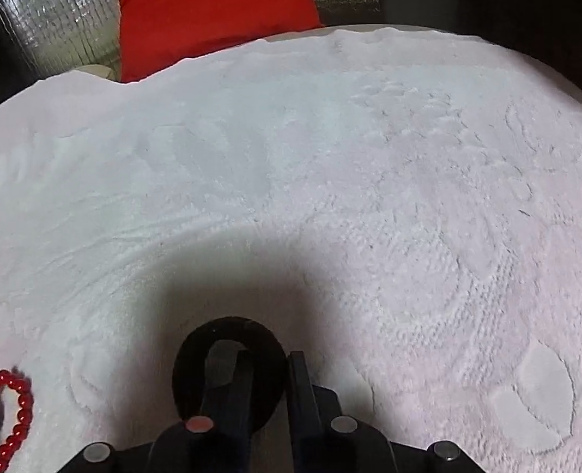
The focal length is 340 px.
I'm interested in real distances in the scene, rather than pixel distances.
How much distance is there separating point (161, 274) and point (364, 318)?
0.107 m

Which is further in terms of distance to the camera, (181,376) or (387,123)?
(387,123)

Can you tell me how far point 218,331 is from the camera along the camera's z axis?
0.117 meters

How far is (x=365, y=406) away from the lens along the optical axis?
4.56 inches

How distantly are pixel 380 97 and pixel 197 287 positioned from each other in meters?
0.209

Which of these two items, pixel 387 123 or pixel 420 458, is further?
pixel 387 123

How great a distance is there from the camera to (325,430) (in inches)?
2.95

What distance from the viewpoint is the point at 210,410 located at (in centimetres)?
8.5

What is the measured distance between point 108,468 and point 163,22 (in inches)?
27.67

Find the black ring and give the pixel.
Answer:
(195, 368)

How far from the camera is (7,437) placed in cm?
11.5

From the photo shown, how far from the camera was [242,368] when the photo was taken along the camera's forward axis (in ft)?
0.343

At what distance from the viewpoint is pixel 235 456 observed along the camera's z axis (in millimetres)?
66

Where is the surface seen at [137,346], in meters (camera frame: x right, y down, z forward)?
(-0.075, 0.053, 0.144)

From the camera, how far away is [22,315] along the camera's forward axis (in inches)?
6.82

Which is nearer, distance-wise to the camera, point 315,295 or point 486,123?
point 315,295

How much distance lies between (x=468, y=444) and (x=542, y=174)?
0.178 metres

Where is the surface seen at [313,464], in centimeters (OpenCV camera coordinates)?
(0.6, 5.3, 6.6)
